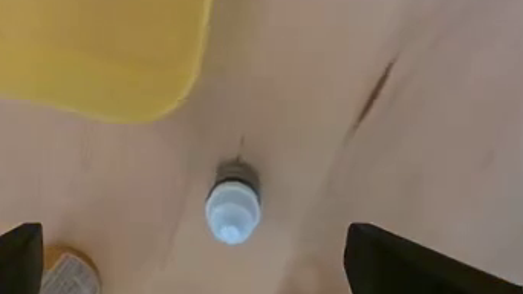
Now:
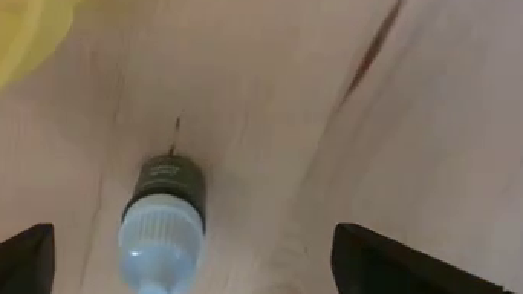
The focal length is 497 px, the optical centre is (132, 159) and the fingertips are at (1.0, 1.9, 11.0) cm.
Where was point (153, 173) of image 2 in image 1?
[226, 171]
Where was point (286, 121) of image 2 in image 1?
[315, 141]
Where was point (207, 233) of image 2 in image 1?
[260, 215]
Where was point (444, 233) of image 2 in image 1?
[425, 220]
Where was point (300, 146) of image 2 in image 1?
[324, 158]
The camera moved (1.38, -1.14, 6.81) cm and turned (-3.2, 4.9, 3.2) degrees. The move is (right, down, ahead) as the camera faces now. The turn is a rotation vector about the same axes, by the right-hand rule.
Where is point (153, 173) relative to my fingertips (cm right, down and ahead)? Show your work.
In image 1: (226, 171)
Lens distortion: small
Corrected for the turn = (226, 171) rotated by (3.2, -4.9, -3.2) degrees = (182, 139)
Disparity in y = 139 - 173 = -34 px
Pixels from centre = 139 - 159 = -20 px
Depth = (focal length · move down - pixels from centre · move ahead) / disparity = (497 · (-1.14) - (-20) · 6.81) / (-34) = (-566.58 - (-136.2)) / (-34) = -430.38 / (-34) = 12.7 cm
Right of the camera = (x - centre x) · depth / focal length = (153 - 132) · 12.7 / 497 = 0.5 cm
Down from the camera = (y - centre y) · depth / focal length = (173 - 159) · 12.7 / 497 = 0.4 cm
From the fingertips = (right, down, depth) - fingertips = (0.5, 0.4, 12.7) - (1.0, 1.9, 11.0) = (-0.5, -1.5, 1.7) cm
Between the fingers? no
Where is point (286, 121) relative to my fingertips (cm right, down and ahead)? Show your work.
In image 1: (315, 141)
Lens distortion: small
Corrected for the turn = (315, 141) rotated by (3.2, -4.9, -3.2) degrees = (267, 105)
Disparity in x = 267 - 286 = -19 px
Pixels from centre = 267 - 132 = 135 px
Depth = (focal length · move right - pixels from centre · move ahead) / disparity = (497 · 1.38 - 135 · 6.81) / (-19) = (685.86 - 919.35) / (-19) = -233.49 / (-19) = 12.3 cm
Right of the camera = (x - centre x) · depth / focal length = (286 - 132) · 12.3 / 497 = 3.8 cm
Down from the camera = (y - centre y) · depth / focal length = (121 - 159) · 12.3 / 497 = -0.9 cm
From the fingertips = (right, down, depth) - fingertips = (3.8, -0.9, 12.3) - (1.0, 1.9, 11.0) = (2.8, -2.8, 1.3) cm
Between the fingers? no
